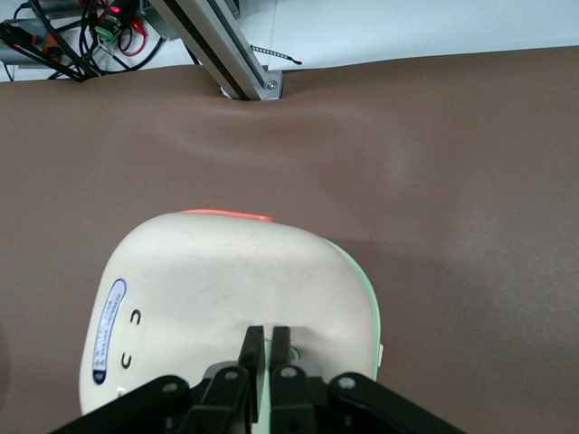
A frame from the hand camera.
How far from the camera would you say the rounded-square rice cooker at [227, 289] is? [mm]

Roughly 177 millimetres.

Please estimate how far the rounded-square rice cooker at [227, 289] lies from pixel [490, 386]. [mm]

Roughly 290 millimetres.

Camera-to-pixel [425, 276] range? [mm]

Roughly 355 millimetres.

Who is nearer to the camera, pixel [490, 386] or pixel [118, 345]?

Pixel [118, 345].

